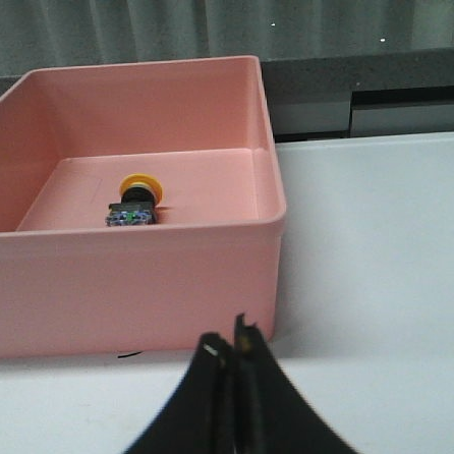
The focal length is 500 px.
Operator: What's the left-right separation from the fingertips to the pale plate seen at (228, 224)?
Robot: There isn't a pale plate in this view.
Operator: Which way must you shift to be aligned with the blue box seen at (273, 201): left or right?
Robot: I can't find the blue box in this picture.
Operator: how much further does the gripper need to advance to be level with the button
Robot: Looks like 317 millimetres.
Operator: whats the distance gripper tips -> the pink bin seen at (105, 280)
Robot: Looks like 182 millimetres.
